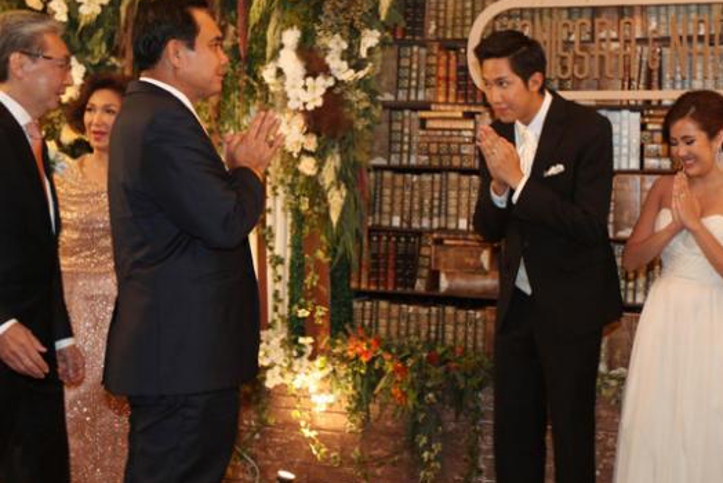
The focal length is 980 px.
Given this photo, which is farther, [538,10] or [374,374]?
[538,10]

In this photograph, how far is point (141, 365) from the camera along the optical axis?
7.12 ft

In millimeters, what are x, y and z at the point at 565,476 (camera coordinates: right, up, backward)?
(648, -749, -3102)

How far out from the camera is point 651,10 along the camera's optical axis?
5190mm

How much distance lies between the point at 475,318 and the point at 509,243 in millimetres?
2189

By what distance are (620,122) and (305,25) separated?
229cm

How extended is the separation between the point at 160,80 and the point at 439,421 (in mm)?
2165

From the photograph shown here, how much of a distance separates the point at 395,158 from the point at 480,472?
2282mm

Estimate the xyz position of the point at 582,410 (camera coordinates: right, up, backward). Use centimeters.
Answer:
(70, -54, -309)

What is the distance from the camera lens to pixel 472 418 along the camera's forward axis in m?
3.93

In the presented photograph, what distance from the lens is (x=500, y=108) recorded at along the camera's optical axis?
3208mm

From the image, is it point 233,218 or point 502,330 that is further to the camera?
point 502,330

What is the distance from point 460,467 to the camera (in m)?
3.98

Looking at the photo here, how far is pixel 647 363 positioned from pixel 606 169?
2.12 ft

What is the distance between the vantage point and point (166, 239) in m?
2.17

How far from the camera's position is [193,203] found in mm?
2095

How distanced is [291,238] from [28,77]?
3097 mm

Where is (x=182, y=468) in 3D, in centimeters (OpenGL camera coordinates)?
(-40, -51, -218)

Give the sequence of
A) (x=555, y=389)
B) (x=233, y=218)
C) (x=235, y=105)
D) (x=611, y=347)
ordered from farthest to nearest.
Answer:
(x=611, y=347), (x=235, y=105), (x=555, y=389), (x=233, y=218)

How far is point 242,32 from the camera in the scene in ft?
12.3

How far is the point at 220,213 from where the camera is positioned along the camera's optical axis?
2085 millimetres

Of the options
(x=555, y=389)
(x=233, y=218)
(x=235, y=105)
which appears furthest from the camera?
(x=235, y=105)

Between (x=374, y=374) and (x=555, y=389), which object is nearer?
(x=555, y=389)
